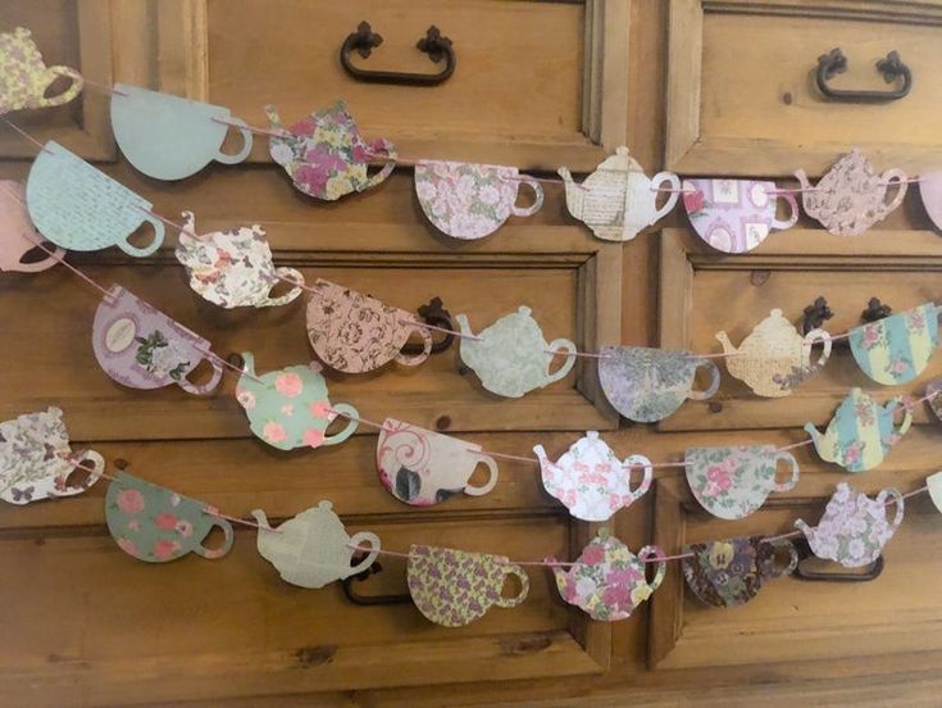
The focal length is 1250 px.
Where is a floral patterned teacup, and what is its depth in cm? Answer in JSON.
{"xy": [148, 345], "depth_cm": 99.4}
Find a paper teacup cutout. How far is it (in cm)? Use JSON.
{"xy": [172, 132], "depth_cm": 98.1}
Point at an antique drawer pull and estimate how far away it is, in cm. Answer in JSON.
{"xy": [408, 78], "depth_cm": 101.4}
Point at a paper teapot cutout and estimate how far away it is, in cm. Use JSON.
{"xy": [313, 547], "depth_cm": 103.1}
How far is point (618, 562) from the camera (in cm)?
106.9
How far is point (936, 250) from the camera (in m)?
1.103
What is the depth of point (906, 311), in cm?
111.4
